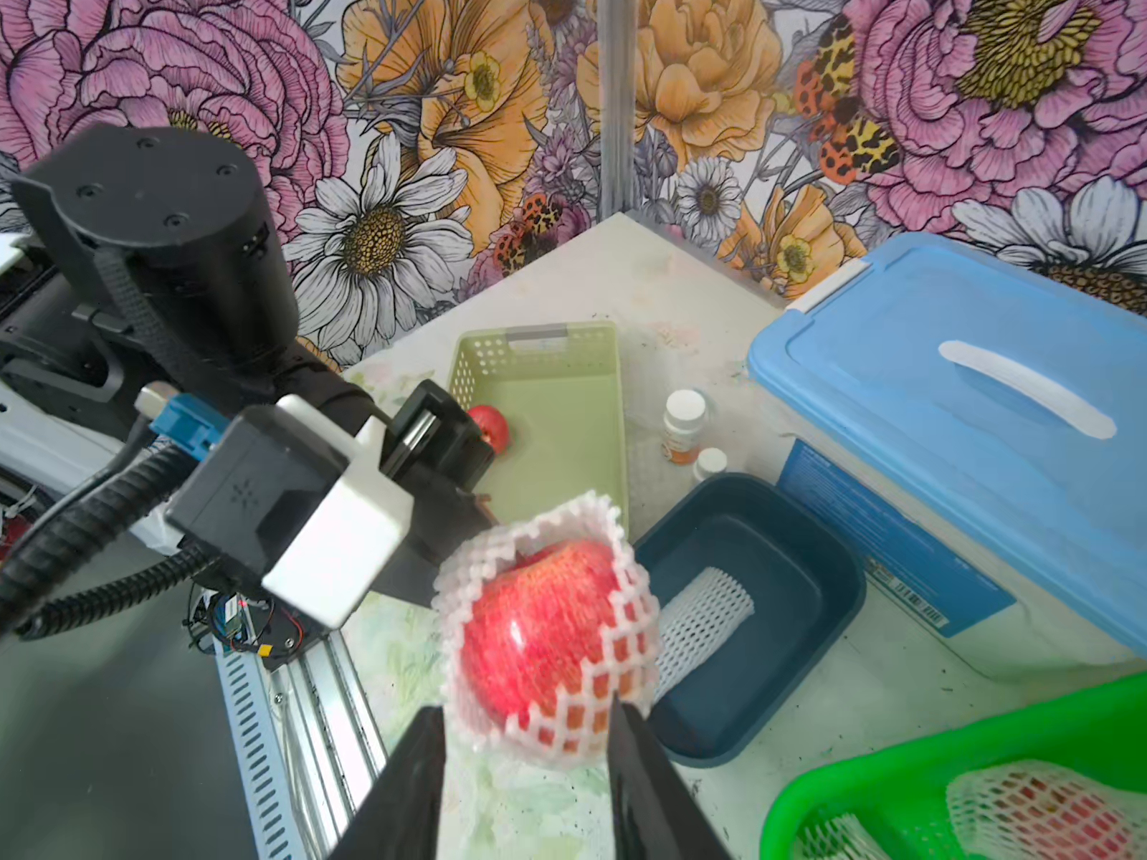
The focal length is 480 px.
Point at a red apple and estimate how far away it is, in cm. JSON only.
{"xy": [541, 610], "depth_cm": 13.5}
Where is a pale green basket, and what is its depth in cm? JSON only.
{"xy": [541, 371], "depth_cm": 67.0}
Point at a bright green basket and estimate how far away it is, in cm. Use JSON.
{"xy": [890, 790], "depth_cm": 35.2}
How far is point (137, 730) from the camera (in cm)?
50.5
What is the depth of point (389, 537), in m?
0.117
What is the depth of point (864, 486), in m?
0.406
